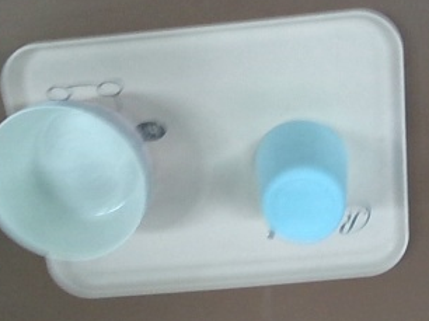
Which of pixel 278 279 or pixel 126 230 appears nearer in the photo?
pixel 126 230

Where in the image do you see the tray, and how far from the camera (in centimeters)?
[241,76], 41.7 centimeters

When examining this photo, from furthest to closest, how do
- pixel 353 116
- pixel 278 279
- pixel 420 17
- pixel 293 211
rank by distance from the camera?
pixel 278 279 > pixel 353 116 > pixel 420 17 > pixel 293 211

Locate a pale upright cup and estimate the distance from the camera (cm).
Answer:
[62,181], 44.7 cm

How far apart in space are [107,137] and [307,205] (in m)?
0.165

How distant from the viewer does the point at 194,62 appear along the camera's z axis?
41.8 cm

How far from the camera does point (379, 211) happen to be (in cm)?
44.0

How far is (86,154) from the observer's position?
43.6cm

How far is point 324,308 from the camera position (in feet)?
1.576

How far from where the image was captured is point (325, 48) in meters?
0.401

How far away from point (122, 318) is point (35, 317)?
0.262 feet

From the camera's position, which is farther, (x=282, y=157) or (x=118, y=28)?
(x=118, y=28)

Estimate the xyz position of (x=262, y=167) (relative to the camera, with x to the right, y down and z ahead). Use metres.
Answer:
(0.035, 0.005, 0.387)

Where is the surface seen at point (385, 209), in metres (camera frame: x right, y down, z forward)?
(0.142, 0.041, 0.439)

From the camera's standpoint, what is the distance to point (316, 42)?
1.314 feet

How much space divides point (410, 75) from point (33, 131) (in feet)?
0.944

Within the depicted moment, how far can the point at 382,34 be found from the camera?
39.1 centimetres

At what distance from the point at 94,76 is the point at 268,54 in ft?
0.445

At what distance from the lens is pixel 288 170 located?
1.140 ft
